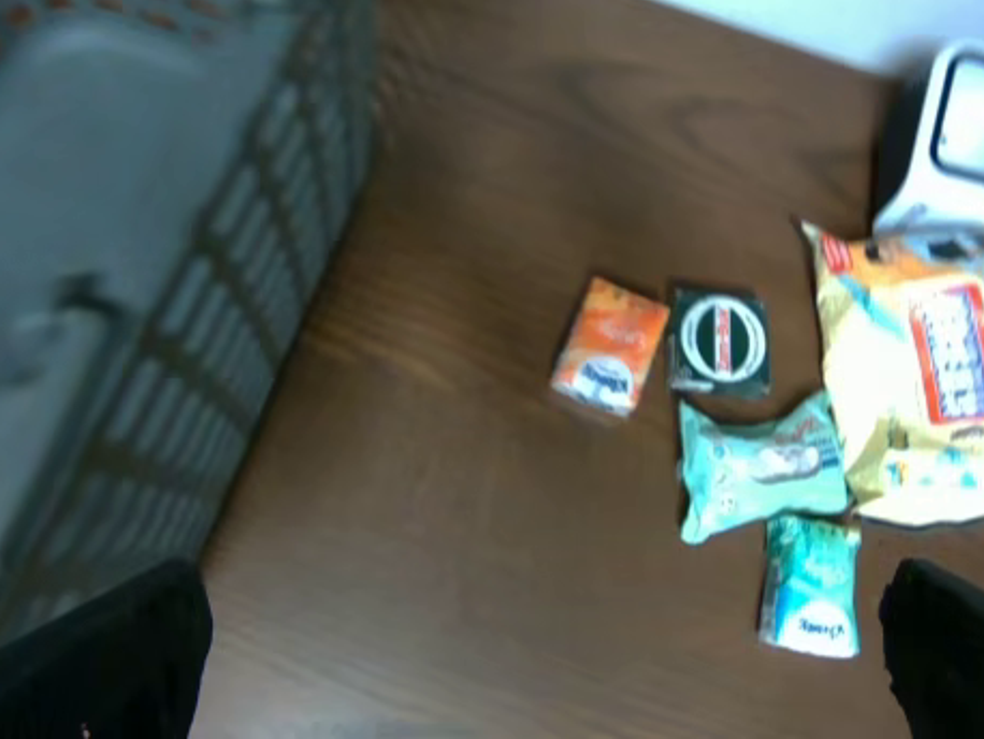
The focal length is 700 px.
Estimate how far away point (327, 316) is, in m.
0.439
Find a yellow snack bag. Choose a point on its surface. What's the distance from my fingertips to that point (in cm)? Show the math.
Where the fingertips would meet: pixel (532, 600), depth ≈ 9.5 cm
Yellow snack bag: pixel (929, 372), depth ≈ 43.2 cm
Ahead = object depth - fingertip depth = 43.2 - 9.5 = 33.7 cm
Right of the fingertips ≈ 24.3 cm
Down from the fingertips ≈ -2.2 cm
Total distance = √(ahead² + right² + down²) = √(33.7² + 24.3² + (-2.2)²) = 41.6 cm
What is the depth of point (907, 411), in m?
0.436
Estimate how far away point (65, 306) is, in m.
0.147
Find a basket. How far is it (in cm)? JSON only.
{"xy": [112, 112], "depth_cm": 42.2}
